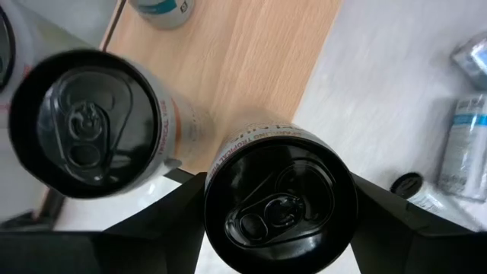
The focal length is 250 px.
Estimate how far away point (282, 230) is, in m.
0.087
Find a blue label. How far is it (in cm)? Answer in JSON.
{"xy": [462, 119], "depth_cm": 36.6}
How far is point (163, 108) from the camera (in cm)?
8.6
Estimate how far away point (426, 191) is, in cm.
34.3
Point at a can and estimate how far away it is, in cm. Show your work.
Position in the image: (103, 130)
Edges: (59, 191), (146, 71)
Span in pixels = sqrt((146 - 59)^2 + (191 - 71)^2) = 148 px
Physical span ≈ 5.1 cm
Distance = focal length * physical span / span in pixels = 250 * 5.1 / 148 = 8.6 cm
